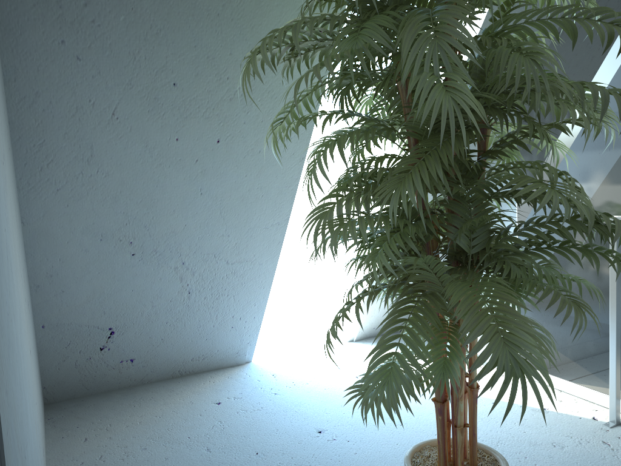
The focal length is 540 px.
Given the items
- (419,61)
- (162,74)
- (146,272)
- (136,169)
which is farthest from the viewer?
(146,272)

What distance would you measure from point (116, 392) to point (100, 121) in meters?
1.60

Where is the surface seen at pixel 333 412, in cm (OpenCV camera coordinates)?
(10, 82, 247)

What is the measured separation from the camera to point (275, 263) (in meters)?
2.72

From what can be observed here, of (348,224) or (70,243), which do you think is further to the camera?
(70,243)

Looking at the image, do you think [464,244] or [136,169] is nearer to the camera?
[464,244]

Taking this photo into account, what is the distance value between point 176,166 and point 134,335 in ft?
3.30

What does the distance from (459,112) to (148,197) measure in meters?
1.48

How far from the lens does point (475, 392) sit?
1466 millimetres

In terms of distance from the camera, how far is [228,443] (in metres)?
2.22

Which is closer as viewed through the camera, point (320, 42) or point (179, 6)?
point (320, 42)

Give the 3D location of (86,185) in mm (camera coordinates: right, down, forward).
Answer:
(-837, -175, 2008)

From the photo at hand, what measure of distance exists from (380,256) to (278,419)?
1.42m

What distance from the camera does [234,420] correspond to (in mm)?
2438

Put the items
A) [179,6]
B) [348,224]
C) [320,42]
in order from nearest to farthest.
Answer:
1. [348,224]
2. [320,42]
3. [179,6]

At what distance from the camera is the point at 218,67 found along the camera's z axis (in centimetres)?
191

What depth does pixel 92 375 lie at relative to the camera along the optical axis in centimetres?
272

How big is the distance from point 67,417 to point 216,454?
35.2 inches

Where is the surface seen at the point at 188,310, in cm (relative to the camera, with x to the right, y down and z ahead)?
(-61, 39, 269)

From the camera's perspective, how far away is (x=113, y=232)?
7.21 feet

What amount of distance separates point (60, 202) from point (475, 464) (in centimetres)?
167

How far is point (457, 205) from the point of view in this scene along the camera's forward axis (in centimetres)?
135

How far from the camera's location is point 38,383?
7.17 feet
